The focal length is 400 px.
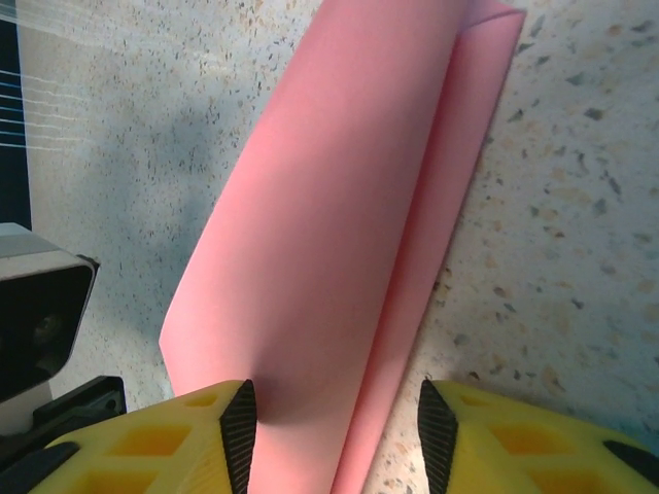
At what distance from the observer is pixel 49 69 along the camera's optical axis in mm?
421

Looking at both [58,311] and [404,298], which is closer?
[404,298]

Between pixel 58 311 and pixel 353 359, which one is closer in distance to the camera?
pixel 353 359

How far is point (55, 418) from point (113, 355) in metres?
0.165

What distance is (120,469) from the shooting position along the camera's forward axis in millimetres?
58

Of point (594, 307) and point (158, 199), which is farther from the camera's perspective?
point (158, 199)

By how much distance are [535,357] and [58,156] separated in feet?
1.554

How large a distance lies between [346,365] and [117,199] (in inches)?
9.34

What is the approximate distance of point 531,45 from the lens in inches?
3.08

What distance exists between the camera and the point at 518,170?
3.21 inches

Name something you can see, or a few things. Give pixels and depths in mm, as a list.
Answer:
- folded paper (340, 226): 91 mm

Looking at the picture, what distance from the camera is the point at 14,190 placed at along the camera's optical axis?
0.609 metres

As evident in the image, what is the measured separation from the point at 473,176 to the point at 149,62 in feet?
0.671

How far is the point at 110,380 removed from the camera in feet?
0.573

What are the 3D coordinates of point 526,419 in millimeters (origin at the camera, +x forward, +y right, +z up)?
(70, 34, -30)

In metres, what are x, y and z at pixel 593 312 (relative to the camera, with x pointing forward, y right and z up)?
(0.073, 0.048, -0.011)

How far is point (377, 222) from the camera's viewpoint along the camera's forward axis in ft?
0.291

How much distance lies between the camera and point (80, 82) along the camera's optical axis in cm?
32.7
